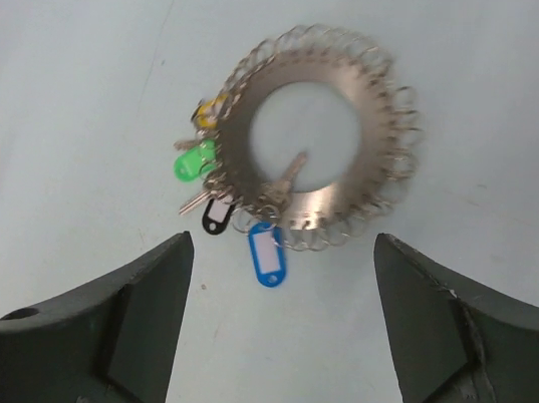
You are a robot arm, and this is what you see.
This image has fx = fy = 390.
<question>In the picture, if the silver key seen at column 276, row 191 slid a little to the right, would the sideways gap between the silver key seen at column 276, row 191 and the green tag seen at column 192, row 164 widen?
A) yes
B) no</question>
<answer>A)</answer>
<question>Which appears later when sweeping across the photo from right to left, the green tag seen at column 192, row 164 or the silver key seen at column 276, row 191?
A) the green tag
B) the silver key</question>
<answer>A)</answer>
